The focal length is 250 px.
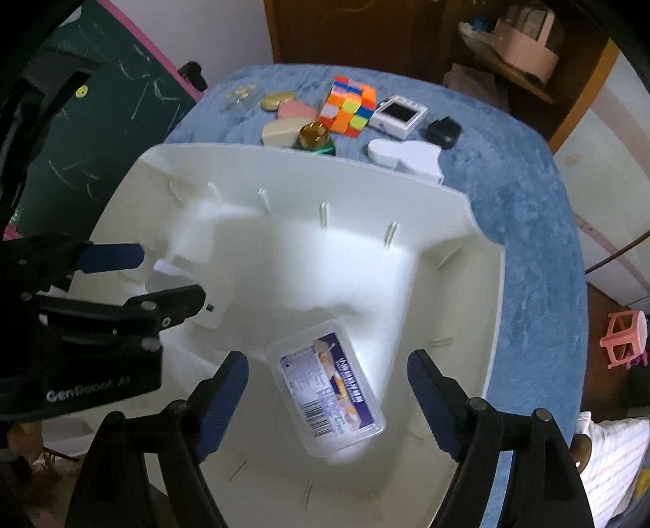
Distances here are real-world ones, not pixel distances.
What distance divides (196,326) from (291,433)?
0.12 meters

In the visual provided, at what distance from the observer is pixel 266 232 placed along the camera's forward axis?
227 millimetres

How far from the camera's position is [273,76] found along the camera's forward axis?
1.091 feet

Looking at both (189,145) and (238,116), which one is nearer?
(189,145)

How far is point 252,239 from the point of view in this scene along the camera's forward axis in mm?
226

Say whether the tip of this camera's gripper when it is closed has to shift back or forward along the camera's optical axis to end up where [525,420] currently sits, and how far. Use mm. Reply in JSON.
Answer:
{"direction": "back", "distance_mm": 70}

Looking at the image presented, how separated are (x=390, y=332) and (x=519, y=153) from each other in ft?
1.19

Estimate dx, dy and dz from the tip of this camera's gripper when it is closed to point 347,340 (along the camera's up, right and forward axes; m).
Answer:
(0.001, 0.011, 0.036)

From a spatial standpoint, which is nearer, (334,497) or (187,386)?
(334,497)

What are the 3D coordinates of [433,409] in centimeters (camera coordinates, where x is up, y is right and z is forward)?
(-4.7, 4.0, 8.1)

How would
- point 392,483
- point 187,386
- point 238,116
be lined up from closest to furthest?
point 392,483
point 187,386
point 238,116

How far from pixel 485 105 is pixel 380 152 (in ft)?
1.03

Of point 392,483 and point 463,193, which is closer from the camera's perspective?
point 392,483

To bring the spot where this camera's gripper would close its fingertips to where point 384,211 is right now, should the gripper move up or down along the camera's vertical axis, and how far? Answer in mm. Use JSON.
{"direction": "up", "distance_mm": 93}

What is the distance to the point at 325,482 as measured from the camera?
0.16 m

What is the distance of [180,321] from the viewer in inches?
4.33

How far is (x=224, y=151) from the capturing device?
0.16 meters

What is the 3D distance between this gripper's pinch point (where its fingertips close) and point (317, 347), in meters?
0.04

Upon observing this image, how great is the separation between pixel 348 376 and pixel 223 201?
0.674 feet

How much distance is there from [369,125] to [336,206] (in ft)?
0.56

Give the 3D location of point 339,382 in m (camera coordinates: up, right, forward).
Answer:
(-0.063, 0.007, 0.155)

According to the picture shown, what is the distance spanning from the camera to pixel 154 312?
8.7cm

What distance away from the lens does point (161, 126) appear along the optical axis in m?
0.38

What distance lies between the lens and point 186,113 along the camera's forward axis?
0.42 meters

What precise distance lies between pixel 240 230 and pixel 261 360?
124 millimetres

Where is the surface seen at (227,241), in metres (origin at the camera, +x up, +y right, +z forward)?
(0.044, -0.098, 0.226)

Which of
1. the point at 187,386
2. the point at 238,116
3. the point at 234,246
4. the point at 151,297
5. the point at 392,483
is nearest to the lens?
the point at 151,297
